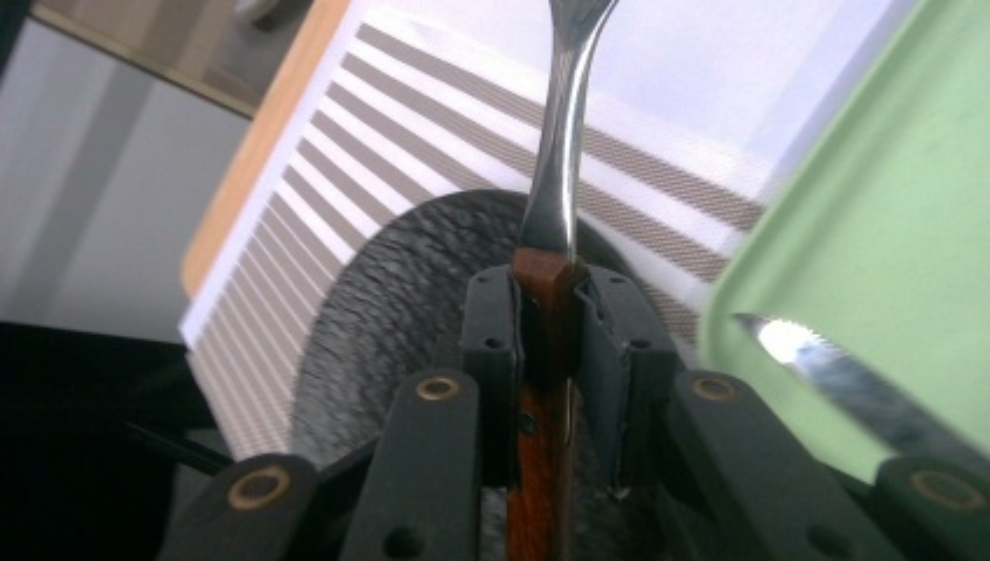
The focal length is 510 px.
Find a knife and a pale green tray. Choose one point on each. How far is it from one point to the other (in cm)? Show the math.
Knife: at (813, 356), depth: about 16.4 cm
Pale green tray: at (860, 262), depth: about 16.2 cm
Difference across the image: about 3.3 cm
Depth difference = 16.4 - 16.2 = 0.2 cm
Distance = sqrt(difference across the image^2 + depth difference^2) = sqrt(3.3^2 + 0.2^2) = 3.3 cm
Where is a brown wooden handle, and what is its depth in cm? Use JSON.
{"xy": [547, 276], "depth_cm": 9.7}
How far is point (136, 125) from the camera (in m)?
1.160
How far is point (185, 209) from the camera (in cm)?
130.3
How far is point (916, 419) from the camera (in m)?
0.147
